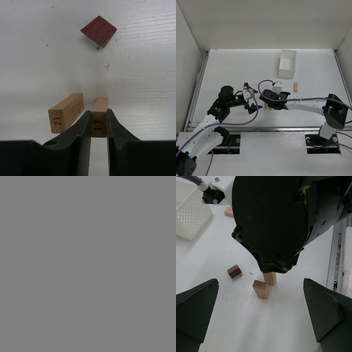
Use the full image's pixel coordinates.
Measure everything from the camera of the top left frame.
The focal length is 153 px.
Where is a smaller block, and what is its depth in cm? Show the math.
Location: (99, 31)
Edges: (90, 22), (110, 39)
Apparent size = √((110 − 90)² + (39 − 22)²) = 26 px
Actual size ≈ 3.1 cm
Depth = focal length × actual size / apparent size = 153 × 3.1 / 26 = 18.2 cm
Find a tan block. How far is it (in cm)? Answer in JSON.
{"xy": [98, 126], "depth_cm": 13.9}
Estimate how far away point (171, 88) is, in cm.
19.8
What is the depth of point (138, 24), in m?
0.19
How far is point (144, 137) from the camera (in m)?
0.22
